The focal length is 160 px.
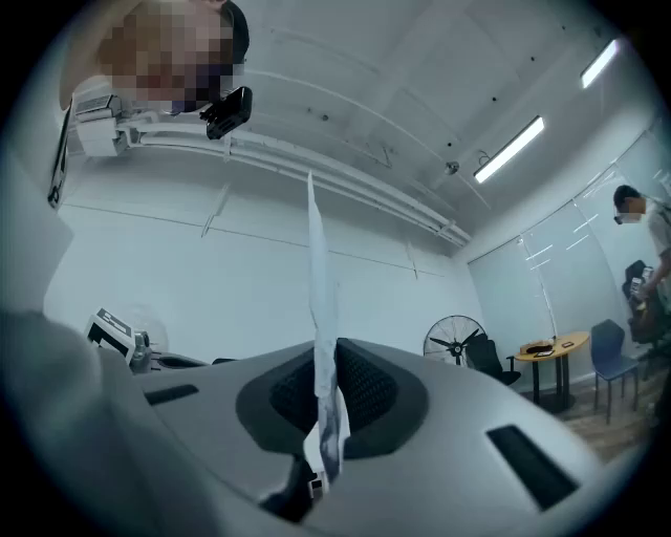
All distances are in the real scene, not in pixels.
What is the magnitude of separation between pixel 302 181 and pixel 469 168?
2637 mm

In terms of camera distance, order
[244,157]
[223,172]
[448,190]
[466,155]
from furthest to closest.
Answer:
[448,190] > [466,155] > [223,172] > [244,157]

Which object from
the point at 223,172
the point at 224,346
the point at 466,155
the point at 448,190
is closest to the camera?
the point at 224,346

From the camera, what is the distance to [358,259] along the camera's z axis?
1686 millimetres

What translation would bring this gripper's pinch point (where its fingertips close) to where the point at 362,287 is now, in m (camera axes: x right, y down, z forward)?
(0.264, 0.182, 1.445)

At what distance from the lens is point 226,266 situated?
1.09m

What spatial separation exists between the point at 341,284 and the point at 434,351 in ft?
4.45

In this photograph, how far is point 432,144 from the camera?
1.80m

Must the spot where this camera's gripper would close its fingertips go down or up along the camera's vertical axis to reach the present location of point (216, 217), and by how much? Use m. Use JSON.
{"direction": "up", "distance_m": 0.472}

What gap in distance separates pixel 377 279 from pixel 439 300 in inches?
46.28

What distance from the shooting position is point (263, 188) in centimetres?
155.1

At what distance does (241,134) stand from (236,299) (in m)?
1.38

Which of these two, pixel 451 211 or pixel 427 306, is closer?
pixel 427 306

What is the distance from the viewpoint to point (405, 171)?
7.560ft

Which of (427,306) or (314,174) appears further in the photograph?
(427,306)

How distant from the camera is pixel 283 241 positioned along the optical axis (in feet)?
4.57

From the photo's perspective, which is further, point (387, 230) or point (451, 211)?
point (451, 211)

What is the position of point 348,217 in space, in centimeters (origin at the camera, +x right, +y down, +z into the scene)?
(15.1, -58.2, 191.6)

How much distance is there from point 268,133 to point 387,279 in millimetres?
2442

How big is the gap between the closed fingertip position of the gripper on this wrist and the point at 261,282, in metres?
1.21

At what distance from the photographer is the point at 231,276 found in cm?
107.4

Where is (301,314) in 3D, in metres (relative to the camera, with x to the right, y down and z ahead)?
(-0.276, 0.392, 1.199)

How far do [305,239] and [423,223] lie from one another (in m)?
1.60

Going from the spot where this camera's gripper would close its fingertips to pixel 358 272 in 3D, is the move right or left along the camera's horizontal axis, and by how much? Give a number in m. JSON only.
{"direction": "right", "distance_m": 0.230}

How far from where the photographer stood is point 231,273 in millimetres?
1084

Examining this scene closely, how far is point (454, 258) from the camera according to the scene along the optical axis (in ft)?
8.62

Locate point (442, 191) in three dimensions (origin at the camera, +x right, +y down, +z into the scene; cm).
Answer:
(192.2, -131.8, 239.1)
